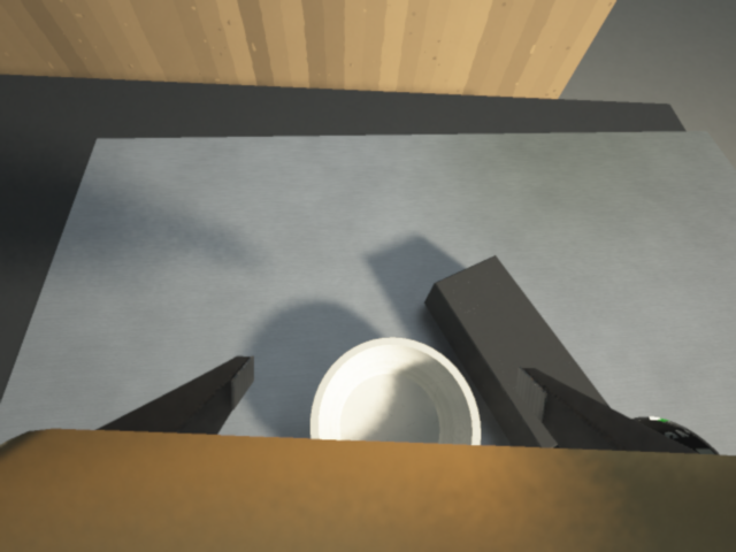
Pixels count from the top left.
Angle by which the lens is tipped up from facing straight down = 27 degrees
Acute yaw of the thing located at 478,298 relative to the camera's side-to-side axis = 63 degrees
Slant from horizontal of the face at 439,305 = 90 degrees
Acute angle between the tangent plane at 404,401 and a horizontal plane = 0 degrees
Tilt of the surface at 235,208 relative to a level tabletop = 0 degrees
